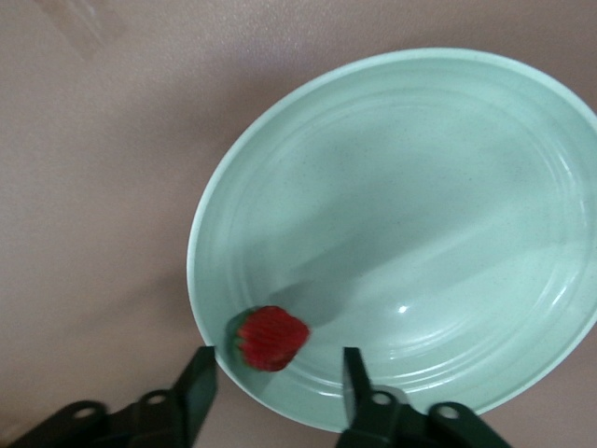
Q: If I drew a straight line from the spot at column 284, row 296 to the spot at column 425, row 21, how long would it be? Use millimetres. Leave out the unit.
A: 140
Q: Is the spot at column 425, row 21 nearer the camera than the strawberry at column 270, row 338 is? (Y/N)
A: Y
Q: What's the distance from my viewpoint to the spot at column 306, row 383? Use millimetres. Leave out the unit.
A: 199
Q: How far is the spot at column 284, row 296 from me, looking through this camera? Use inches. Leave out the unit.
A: 7.4
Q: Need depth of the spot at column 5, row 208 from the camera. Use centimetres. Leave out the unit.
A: 16.7
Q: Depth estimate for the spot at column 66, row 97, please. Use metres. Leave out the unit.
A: 0.149
